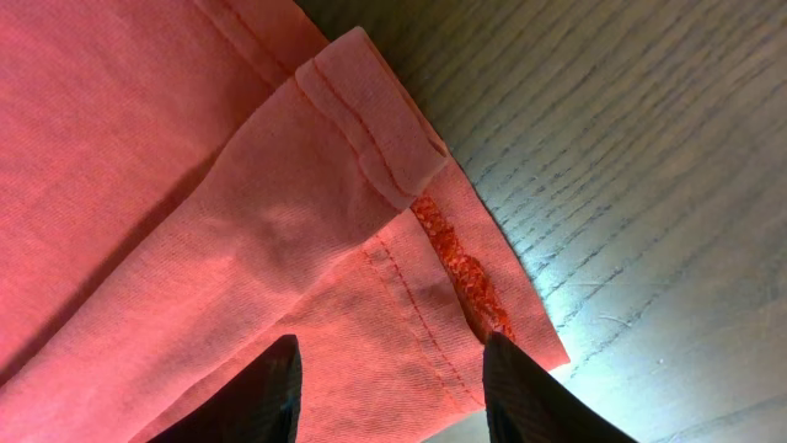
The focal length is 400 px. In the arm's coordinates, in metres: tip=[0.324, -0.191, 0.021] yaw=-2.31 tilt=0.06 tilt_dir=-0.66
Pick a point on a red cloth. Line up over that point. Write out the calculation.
Red cloth: pixel (241, 259)
Where the gripper would land: (390, 300)
Gap right in the image ≈ -0.042 m
Gap up in the image ≈ 0.016 m
Image right, in the arm's axes = (cos(yaw), sin(yaw)) = (cos(-2.31), sin(-2.31)) = (-0.674, -0.739)
Image up, in the arm's axes = (-sin(yaw), cos(yaw)) = (0.739, -0.674)
Move = gap right × image right + gap up × image up = -0.042 × (-0.674, -0.739) + 0.016 × (0.739, -0.674) = (0.040, 0.020) m
Target = tip + move = (0.324, -0.191) + (0.040, 0.020) = (0.364, -0.171) m
Distance to move = √(0.040² + 0.020²) = 0.045 m
Lined up to begin with (within 0.02 m)? 0.045 ≥ 0.02, so no
